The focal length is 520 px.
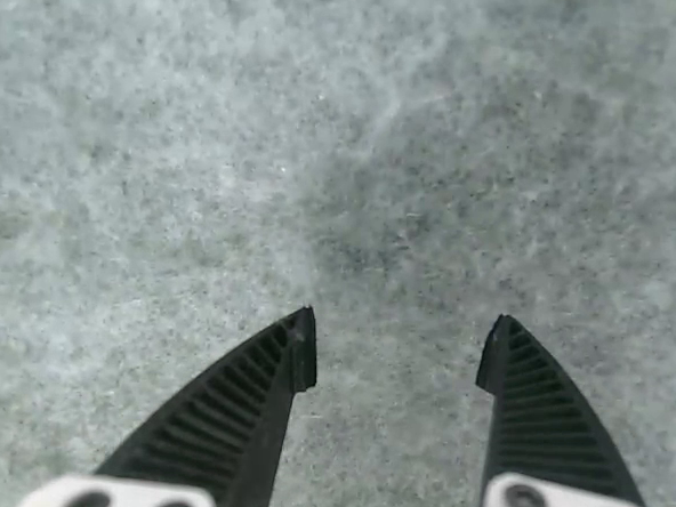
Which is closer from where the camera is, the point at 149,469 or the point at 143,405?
the point at 149,469

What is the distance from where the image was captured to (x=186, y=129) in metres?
0.128

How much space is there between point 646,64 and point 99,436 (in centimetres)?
17.3

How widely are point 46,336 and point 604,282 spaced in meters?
0.149

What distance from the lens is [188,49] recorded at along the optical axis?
124 millimetres

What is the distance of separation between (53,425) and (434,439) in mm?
107

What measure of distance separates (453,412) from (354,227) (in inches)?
2.30

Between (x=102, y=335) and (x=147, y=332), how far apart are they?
12 mm

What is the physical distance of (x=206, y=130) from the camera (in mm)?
128

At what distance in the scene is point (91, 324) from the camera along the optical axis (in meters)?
0.141

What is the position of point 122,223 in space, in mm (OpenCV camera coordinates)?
(-56, -8, 134)

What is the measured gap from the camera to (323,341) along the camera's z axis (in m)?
0.140

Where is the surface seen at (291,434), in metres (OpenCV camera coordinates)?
(-0.013, 0.051, 0.146)

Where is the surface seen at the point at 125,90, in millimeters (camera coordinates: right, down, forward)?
(-52, -40, 126)

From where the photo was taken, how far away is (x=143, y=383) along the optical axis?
144 millimetres

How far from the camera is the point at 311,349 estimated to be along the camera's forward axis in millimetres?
123

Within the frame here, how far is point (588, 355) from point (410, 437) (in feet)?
0.174

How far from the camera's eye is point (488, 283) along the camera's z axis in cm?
13.6

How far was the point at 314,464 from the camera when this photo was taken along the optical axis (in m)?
0.148

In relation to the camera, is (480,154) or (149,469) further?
(480,154)
